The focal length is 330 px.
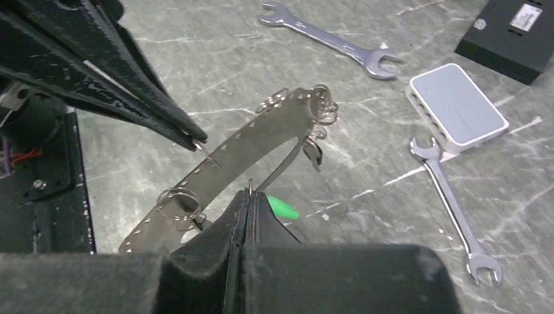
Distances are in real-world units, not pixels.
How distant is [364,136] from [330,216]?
0.11 m

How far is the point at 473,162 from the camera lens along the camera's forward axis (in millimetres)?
388

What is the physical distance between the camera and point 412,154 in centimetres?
39.5

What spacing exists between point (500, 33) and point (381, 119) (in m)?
0.19

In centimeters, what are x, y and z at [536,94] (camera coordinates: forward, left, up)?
(42.1, -32.3, 7.8)

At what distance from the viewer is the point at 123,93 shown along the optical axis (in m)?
0.14

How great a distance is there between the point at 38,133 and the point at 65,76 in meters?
0.36

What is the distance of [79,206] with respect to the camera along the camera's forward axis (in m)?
0.39

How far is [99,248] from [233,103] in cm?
23.8

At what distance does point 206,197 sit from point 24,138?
34.4 cm

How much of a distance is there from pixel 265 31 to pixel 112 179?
297mm

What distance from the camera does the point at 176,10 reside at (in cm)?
52.4

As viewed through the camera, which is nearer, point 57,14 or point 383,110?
point 57,14

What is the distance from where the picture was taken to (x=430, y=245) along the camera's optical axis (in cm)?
35.2

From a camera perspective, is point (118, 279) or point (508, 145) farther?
point (508, 145)

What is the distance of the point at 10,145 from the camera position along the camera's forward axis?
0.41 meters

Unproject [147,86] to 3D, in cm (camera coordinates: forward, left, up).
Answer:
(13.8, 5.5, 3.0)

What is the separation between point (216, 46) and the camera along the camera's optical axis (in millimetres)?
486

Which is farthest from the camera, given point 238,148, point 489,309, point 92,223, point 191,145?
point 92,223

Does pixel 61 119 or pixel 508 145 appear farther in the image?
pixel 61 119

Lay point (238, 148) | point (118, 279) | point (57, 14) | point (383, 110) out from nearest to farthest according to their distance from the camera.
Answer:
point (118, 279)
point (57, 14)
point (238, 148)
point (383, 110)

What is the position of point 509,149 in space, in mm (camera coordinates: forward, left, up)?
(392, -270, 9)

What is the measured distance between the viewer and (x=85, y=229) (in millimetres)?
377
